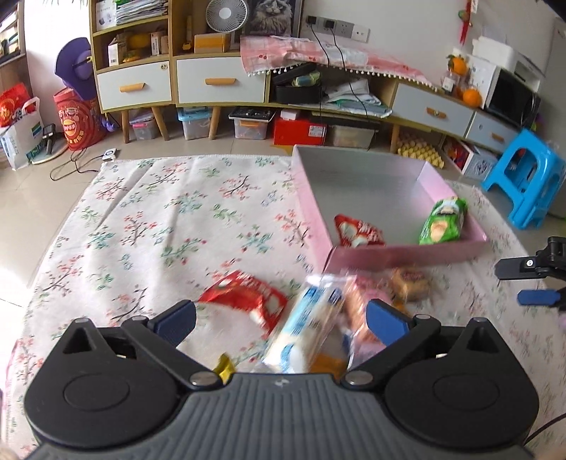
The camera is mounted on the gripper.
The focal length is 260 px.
Answer this for the image: the green snack bag at (442, 221) closer to the camera than the brown pastry pack at (409, 283)?
=> No
Which lies at a shorter distance from the camera: the floral rug at (159, 219) or the white-and-blue pack at (308, 325)?
=> The white-and-blue pack
Camera distance of the spot at pixel (117, 73)? No need to be exact.
=> 77 cm
The spot at pixel (435, 106) or the red snack bag at (358, 230), farther from camera?
=> The spot at pixel (435, 106)
Now determine: the spot at pixel (99, 73) or the pink box at (407, 254), which is farther from the camera?
=> The spot at pixel (99, 73)
Distance from camera: which is greater, the spot at pixel (141, 221) or the spot at pixel (229, 81)?
=> The spot at pixel (229, 81)
Give me the depth of the spot at pixel (419, 179). No need to be exact.
=> 43 cm
